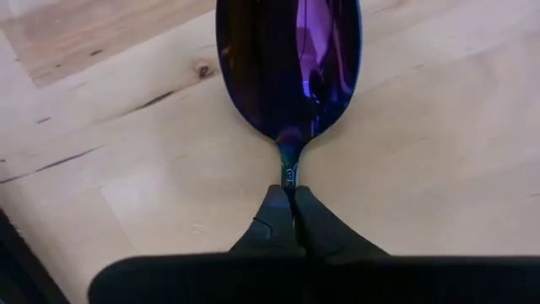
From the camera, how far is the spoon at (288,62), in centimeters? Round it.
It's about 9 centimeters away.
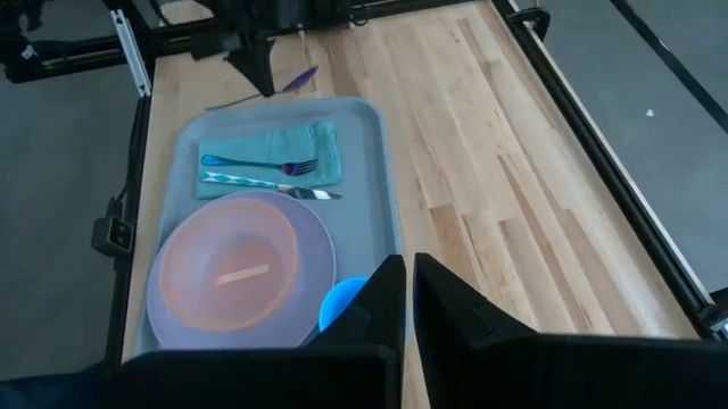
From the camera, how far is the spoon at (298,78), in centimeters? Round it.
It's about 71 centimeters away.
